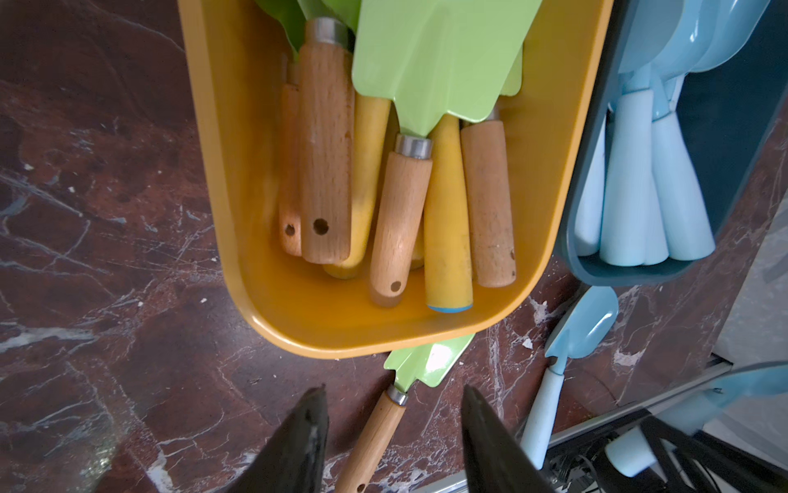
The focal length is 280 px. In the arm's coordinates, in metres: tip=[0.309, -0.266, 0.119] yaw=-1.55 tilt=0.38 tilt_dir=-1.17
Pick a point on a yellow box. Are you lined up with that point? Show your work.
Yellow box: pixel (316, 314)
Where the gripper would land: (349, 301)
Gap right in the picture ≈ -0.020 m
Gap up in the picture ≈ 0.001 m
Picture right, in the arm's axes = (cos(yaw), sin(yaw)) = (cos(-1.55), sin(-1.55)) = (0.021, -1.000)
Picture up, in the arm's axes = (-sin(yaw), cos(yaw)) = (1.000, 0.021)
Move = gap right × picture right + gap up × picture up = -0.020 × (0.021, -1.000) + 0.001 × (1.000, 0.021) = (0.001, 0.020) m
Goal = tip + move = (0.309, -0.266) + (0.001, 0.020) = (0.310, -0.246) m
Length of the move = √(0.001² + 0.020²) = 0.02002 m
Lined up (within 0.02 m)? 0.02002 ≥ 0.02, so no
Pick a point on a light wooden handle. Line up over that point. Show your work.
Light wooden handle: pixel (482, 137)
Where the gripper would land: (349, 301)
Gap right in the picture ≈ 0.069 m
Gap up in the picture ≈ 0.082 m
Picture right, in the arm's axes = (cos(yaw), sin(yaw)) = (cos(-1.55), sin(-1.55)) = (0.021, -1.000)
Picture up, in the arm's axes = (-sin(yaw), cos(yaw)) = (1.000, 0.021)
Move = gap right × picture right + gap up × picture up = 0.069 × (0.021, -1.000) + 0.082 × (1.000, 0.021) = (0.083, -0.067) m
Goal = tip + move = (0.309, -0.266) + (0.083, -0.067) = (0.392, -0.333) m
Length of the move = √(0.083² + (-0.067)²) = 0.107 m
Lined up to begin with (within 0.02 m)? 0.107 ≥ 0.02, so no
